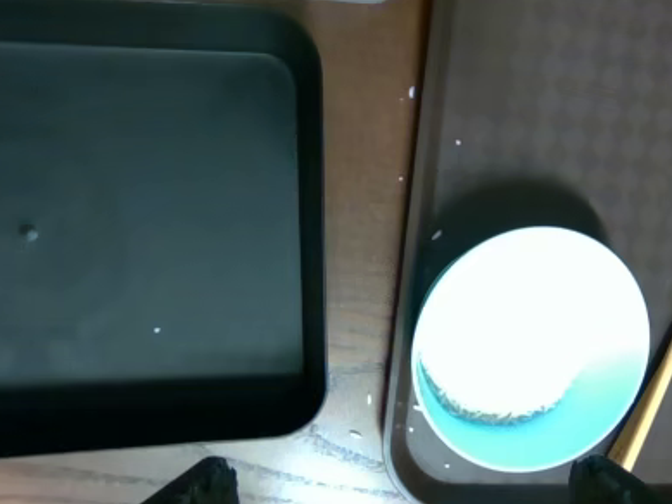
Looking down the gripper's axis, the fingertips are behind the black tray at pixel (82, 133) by 7.4in.
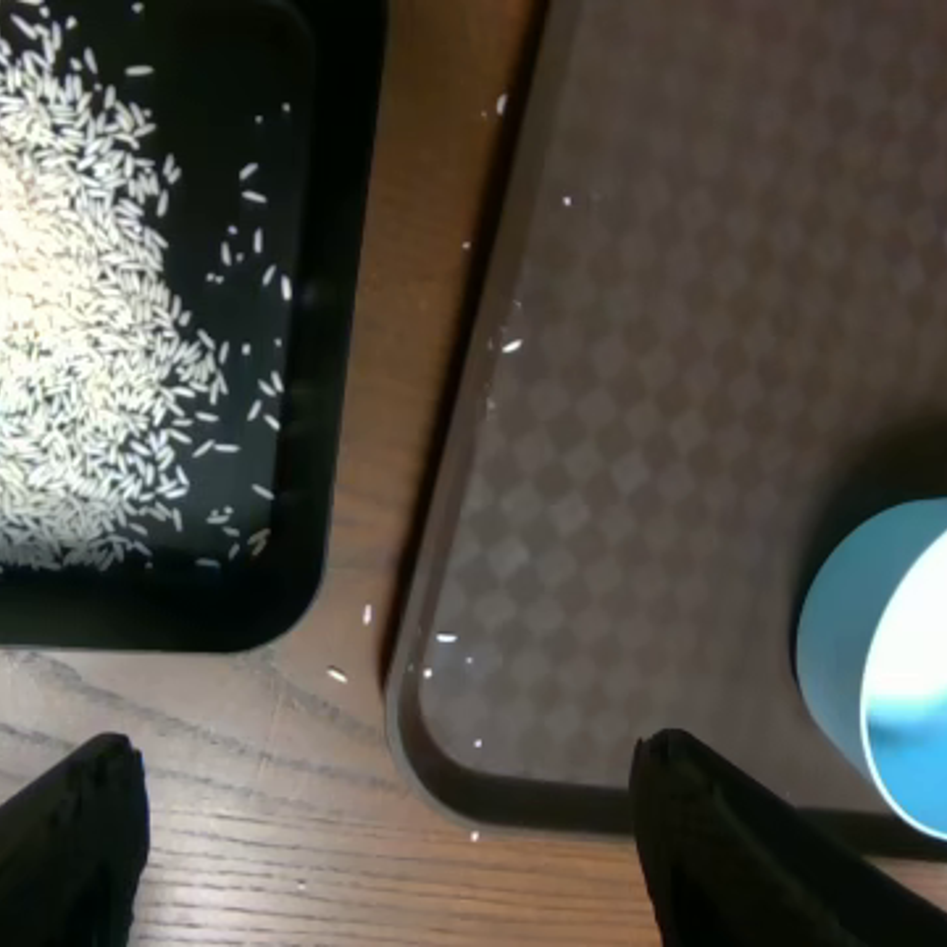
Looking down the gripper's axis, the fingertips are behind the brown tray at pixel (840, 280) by 8.8in.
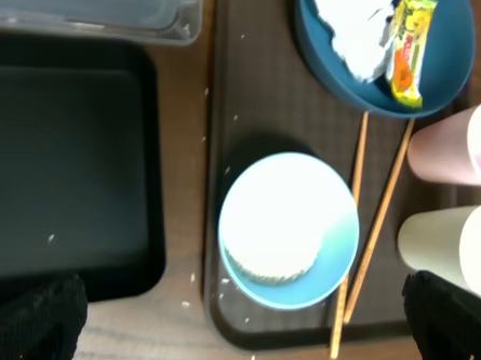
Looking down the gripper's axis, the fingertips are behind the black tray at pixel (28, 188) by 6.2in.
